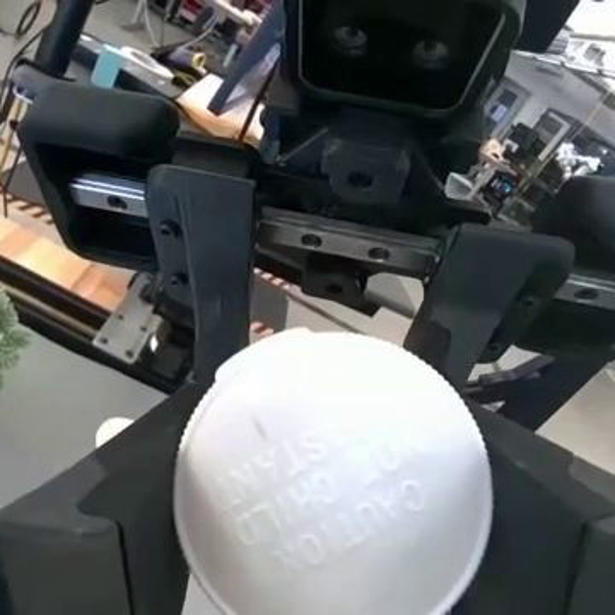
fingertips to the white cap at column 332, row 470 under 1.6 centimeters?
No.
